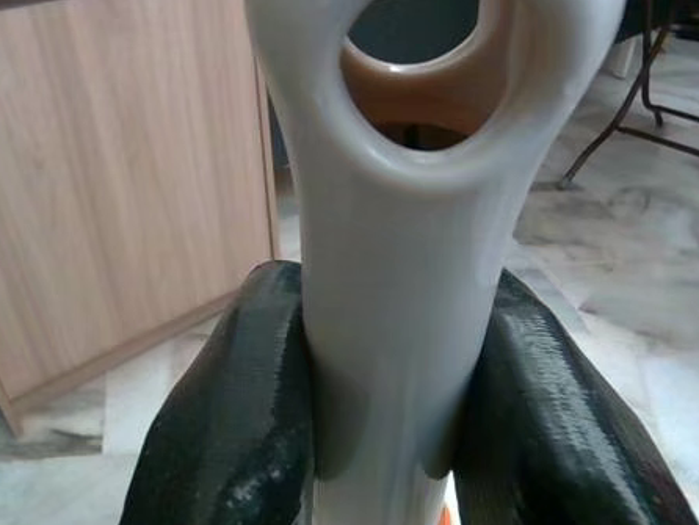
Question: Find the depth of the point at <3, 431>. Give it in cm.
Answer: 106.3 centimetres

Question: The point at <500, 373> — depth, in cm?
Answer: 6.9 centimetres

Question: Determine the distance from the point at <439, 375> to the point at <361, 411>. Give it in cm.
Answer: 1.0 centimetres

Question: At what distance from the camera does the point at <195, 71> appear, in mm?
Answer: 996 millimetres

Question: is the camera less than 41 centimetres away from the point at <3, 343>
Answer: no

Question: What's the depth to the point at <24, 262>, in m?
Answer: 0.949 metres

